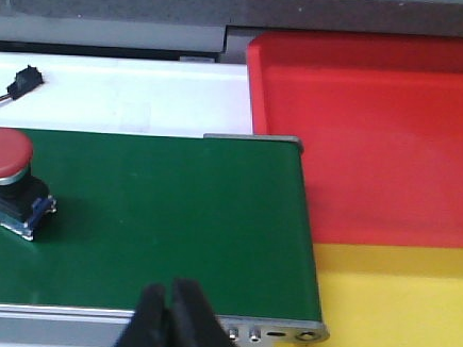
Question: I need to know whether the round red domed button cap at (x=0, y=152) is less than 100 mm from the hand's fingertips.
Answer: no

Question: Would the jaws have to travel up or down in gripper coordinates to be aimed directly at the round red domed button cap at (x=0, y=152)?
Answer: down

